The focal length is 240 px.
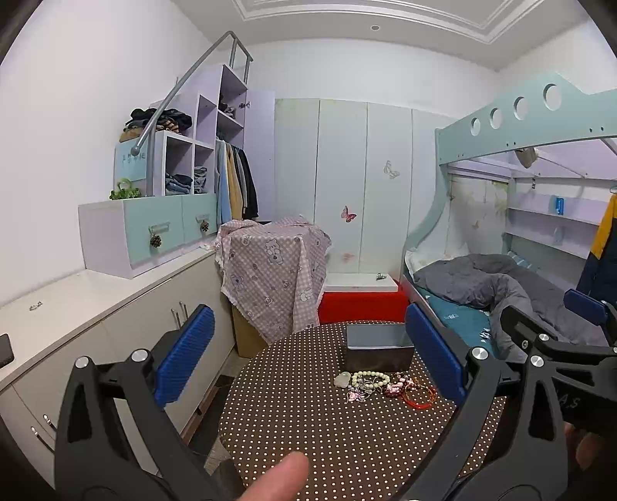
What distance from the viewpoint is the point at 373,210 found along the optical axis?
186.7cm

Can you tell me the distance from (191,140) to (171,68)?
2.486ft

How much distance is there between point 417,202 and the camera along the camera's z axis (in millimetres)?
1821

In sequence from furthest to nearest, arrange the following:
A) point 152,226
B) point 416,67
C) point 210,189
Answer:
point 416,67 > point 210,189 > point 152,226

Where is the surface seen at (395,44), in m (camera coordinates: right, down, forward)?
(0.804, -1.813, 1.560)

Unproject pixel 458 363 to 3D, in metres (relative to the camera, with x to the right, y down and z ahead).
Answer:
(0.052, 0.044, 0.063)

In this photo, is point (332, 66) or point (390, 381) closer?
point (390, 381)

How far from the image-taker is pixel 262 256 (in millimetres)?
1236

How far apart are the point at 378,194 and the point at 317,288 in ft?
2.895

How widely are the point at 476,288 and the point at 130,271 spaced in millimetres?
1716

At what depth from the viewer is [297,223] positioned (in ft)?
5.539

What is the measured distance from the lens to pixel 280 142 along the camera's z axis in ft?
5.933

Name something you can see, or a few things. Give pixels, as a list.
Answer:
- low white cabinet (77, 308)

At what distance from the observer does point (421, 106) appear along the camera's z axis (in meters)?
1.667

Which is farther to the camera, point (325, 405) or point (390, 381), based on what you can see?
point (390, 381)

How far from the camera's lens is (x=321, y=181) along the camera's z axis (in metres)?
1.855

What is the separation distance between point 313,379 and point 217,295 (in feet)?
3.045

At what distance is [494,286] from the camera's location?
1.010 meters
